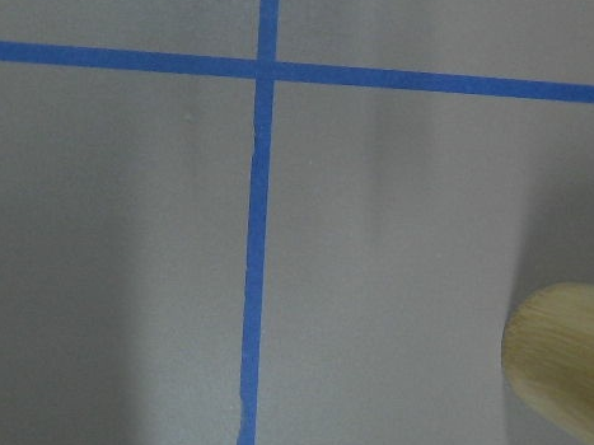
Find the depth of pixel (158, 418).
Pixel (158, 418) sits about 322 mm away.
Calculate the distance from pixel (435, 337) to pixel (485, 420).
I get 59 mm.
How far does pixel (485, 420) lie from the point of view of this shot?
I'd estimate 343 mm.
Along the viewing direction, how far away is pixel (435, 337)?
I'd say 338 mm.
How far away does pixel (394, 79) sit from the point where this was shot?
It's 333 mm away.
